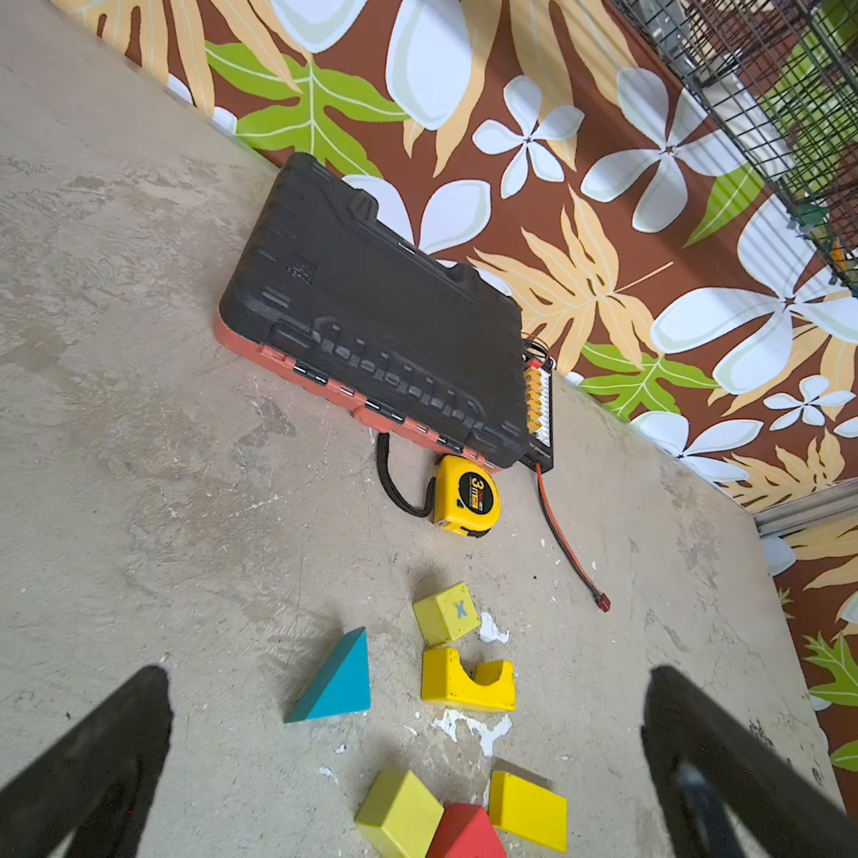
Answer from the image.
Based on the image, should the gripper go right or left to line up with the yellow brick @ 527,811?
Right
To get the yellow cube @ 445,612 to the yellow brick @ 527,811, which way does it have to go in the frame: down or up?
Down
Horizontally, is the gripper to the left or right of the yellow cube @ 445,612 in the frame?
Left
